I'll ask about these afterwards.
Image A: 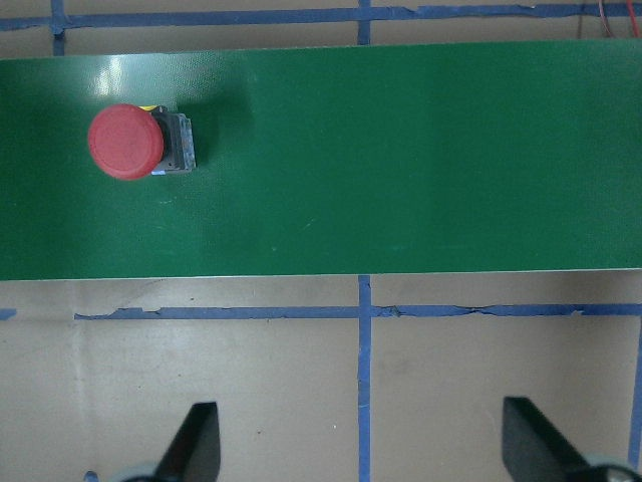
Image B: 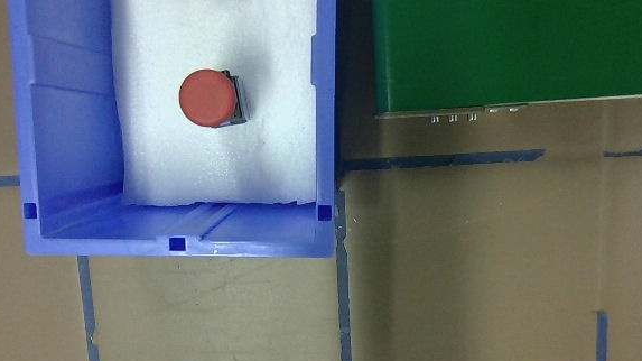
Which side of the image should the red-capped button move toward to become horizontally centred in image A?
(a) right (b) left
a
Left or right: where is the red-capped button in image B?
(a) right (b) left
b
